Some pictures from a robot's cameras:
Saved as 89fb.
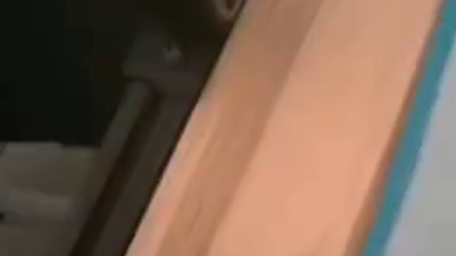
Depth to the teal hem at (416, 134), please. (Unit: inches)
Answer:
6.2
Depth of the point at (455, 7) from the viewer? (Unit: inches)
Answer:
6.7
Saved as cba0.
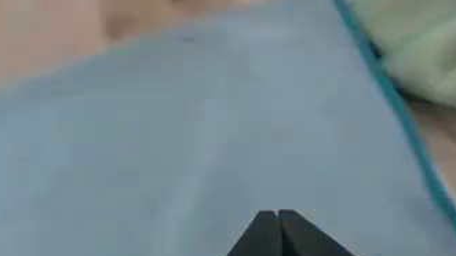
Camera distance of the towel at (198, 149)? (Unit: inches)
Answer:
8.2
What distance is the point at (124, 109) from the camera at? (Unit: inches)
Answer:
9.3
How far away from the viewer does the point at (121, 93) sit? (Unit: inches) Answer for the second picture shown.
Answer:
9.6
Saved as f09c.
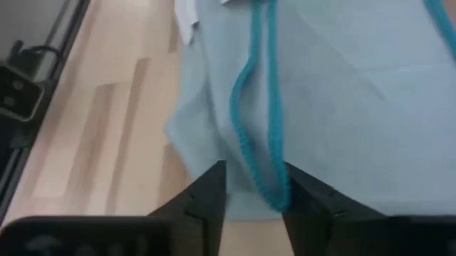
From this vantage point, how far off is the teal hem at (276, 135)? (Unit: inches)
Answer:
6.2
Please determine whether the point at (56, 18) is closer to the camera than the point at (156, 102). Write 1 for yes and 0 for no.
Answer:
0
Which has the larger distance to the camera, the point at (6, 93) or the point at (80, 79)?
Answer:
point at (80, 79)
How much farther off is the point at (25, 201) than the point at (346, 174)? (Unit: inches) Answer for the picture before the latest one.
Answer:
1.3
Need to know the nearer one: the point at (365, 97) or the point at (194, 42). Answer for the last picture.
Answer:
point at (365, 97)
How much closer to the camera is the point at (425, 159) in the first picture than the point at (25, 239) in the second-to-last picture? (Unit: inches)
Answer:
1.8
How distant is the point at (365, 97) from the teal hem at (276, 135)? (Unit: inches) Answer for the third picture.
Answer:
2.8
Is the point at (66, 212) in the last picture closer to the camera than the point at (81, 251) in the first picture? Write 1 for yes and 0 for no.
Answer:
0
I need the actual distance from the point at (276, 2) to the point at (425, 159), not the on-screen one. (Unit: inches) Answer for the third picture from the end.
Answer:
2.6
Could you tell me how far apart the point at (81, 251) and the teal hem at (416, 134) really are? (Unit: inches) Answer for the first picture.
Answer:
3.9
